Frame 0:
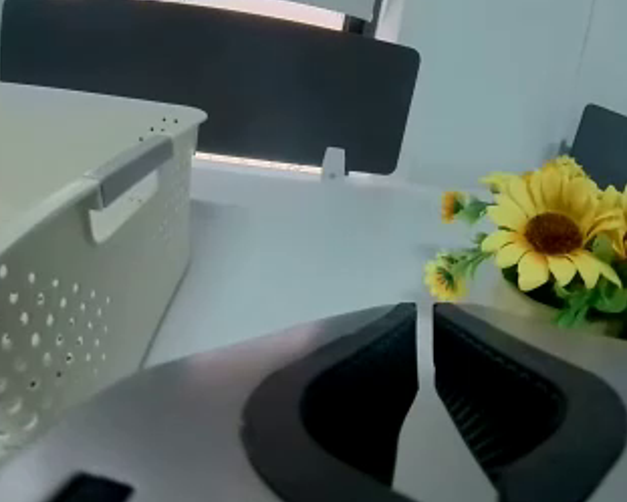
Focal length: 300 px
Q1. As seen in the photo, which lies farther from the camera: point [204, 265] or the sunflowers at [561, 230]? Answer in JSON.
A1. {"answer": "point [204, 265]"}

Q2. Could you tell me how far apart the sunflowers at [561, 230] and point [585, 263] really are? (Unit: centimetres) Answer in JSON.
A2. {"answer_cm": 2.6}

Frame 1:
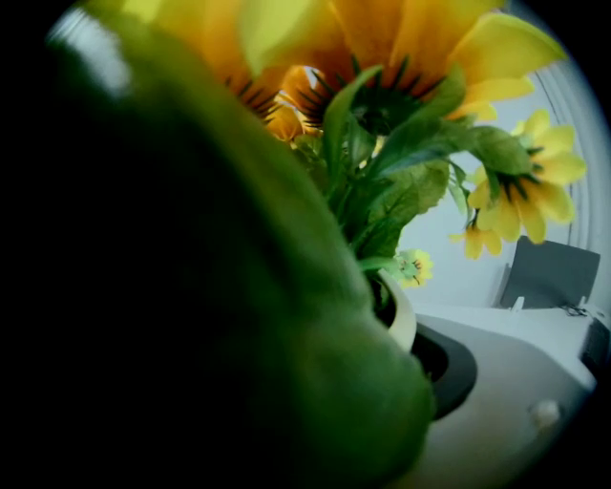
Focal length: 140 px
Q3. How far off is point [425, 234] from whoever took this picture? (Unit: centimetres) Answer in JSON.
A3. {"answer_cm": 39.8}

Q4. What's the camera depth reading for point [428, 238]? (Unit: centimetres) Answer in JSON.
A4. {"answer_cm": 39.5}

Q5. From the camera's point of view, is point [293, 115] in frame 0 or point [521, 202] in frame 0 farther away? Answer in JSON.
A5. {"answer": "point [293, 115] in frame 0"}

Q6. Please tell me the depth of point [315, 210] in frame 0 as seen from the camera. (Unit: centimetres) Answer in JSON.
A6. {"answer_cm": 42.9}

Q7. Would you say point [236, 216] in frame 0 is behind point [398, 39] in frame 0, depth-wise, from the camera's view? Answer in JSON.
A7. {"answer": false}

